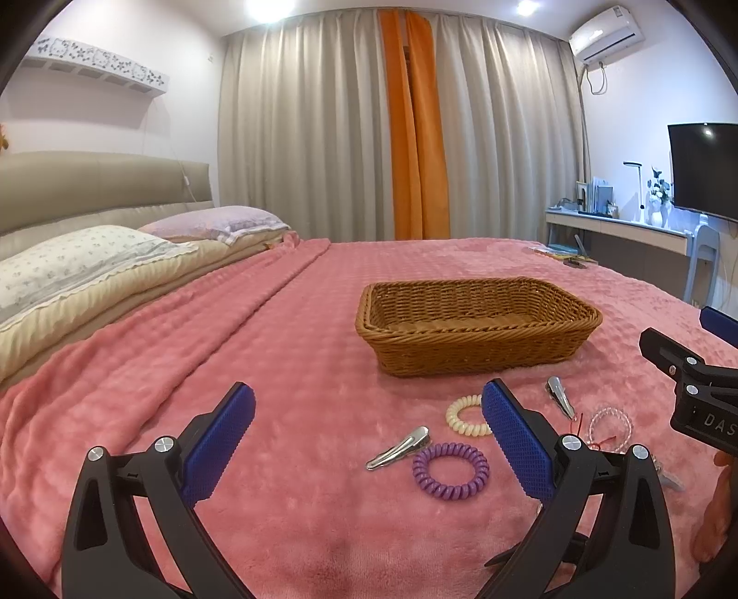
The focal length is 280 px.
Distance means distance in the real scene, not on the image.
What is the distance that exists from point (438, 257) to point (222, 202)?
1.934m

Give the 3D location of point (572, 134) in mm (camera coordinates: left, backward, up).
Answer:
(-1805, -1681, 1509)

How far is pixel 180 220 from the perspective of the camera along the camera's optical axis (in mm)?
822

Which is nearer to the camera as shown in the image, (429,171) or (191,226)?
(191,226)

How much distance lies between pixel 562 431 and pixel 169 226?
44.64 inches

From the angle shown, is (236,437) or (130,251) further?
(130,251)

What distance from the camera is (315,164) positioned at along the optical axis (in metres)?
1.891

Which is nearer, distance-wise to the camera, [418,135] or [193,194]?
[193,194]

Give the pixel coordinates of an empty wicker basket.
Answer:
[474,322]

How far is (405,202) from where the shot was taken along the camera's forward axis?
1.979 meters

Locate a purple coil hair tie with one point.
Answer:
[450, 470]

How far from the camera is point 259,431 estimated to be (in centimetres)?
21.6

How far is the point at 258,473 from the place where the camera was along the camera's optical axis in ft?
0.565

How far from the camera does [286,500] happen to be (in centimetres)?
15.1

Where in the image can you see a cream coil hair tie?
(463, 414)

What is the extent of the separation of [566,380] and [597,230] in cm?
172.3

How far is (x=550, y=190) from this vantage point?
6.079 feet

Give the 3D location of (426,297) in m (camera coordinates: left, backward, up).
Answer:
(-0.087, -0.420, 0.011)

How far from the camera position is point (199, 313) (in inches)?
18.85

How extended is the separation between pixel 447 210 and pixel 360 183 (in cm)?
67.5

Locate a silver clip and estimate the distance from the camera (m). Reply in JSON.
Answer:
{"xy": [397, 448], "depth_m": 0.196}
